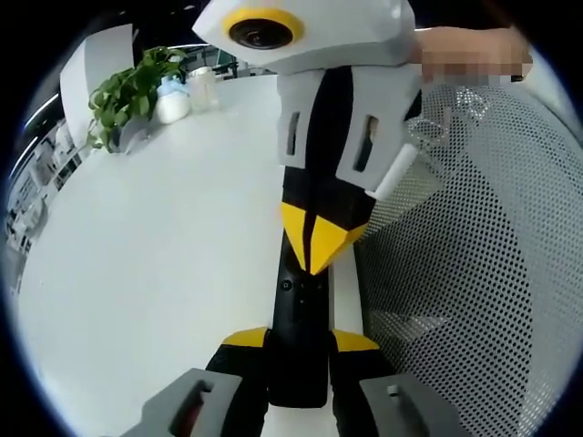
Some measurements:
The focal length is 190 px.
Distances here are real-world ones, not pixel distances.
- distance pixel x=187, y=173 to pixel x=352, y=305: 271 mm
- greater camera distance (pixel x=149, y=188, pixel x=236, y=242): pixel x=149, y=188
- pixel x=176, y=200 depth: 204 mm
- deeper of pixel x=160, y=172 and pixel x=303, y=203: pixel x=160, y=172
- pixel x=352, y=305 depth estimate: 137 mm
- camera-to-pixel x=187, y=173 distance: 238 mm
